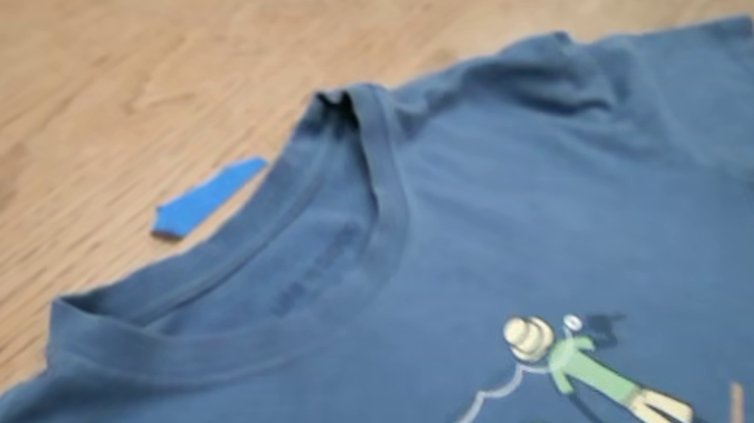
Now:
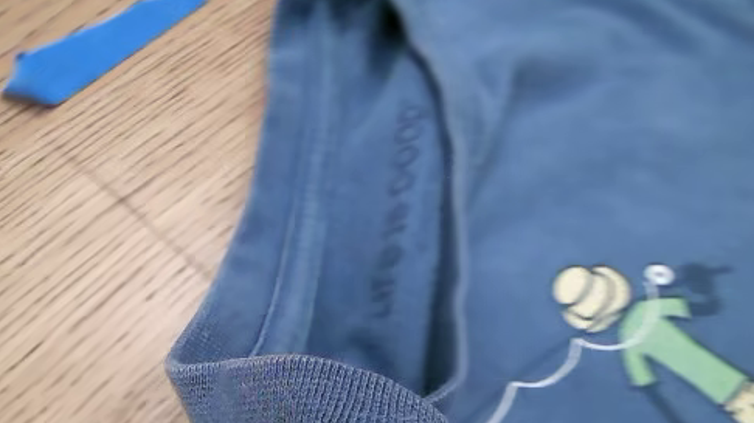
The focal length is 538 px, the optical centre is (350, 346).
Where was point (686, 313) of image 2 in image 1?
[592, 347]
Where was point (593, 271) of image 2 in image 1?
[528, 321]
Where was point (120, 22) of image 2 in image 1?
[217, 182]
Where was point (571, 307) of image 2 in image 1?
[516, 345]
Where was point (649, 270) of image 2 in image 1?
[566, 319]
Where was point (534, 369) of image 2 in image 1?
[493, 383]
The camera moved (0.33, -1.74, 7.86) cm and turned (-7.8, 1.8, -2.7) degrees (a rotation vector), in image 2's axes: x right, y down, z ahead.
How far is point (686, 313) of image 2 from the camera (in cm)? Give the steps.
Same point in image 1: (592, 347)
Lens distortion: small
With the camera's turn undone = (592, 347) rotated by (7.8, -1.8, 2.7) degrees = (575, 285)
Shift in x = 575 - 686 = -111 px
Pixels from centre = 575 - 350 = 225 px
Depth = (focal length × move right - pixels from centre × move ahead) / shift = (538 × 0.33 - 225 × 7.86) / (-111) = (177.54 - 1768.5) / (-111) = -1590.96 / (-111) = 14.3 cm
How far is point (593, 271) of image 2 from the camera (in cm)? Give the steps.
Same point in image 1: (528, 321)
Lens distortion: small
With the camera's turn undone = (528, 321) rotated by (7.8, -1.8, 2.7) degrees = (515, 255)
Shift in x = 515 - 593 = -78 px
Pixels from centre = 515 - 350 = 165 px
Depth = (focal length × move right - pixels from centre × move ahead) / shift = (538 × 0.33 - 165 × 7.86) / (-78) = (177.54 - 1296.9) / (-78) = -1119.36 / (-78) = 14.4 cm
